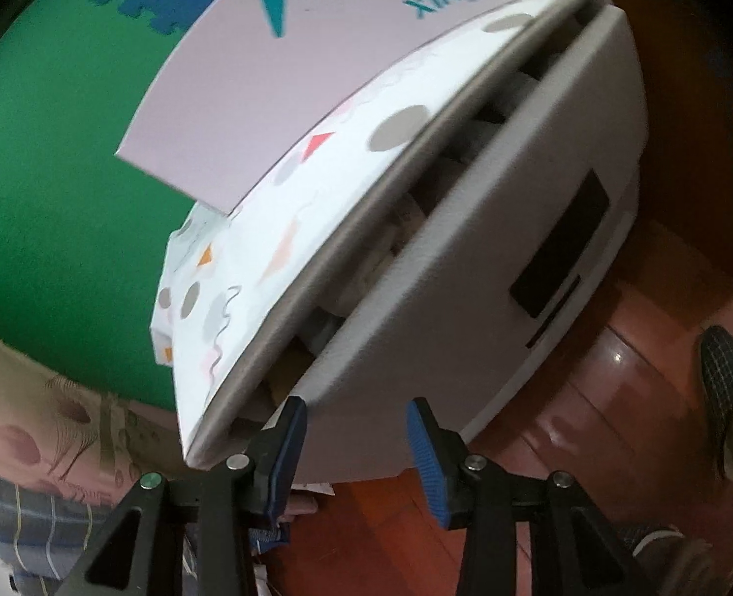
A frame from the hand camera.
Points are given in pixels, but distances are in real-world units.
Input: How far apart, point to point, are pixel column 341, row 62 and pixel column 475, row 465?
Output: approx 22.5cm
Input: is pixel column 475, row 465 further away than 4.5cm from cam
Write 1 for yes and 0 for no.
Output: 1
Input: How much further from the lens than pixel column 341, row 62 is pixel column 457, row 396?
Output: Just about 5.6cm.
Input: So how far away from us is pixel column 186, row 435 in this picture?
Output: 14.5cm or so.
